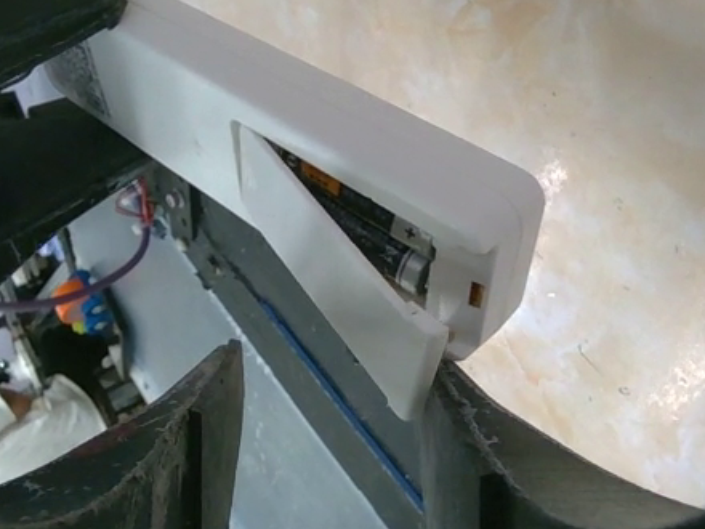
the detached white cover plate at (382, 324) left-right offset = 1.0 cm to the right
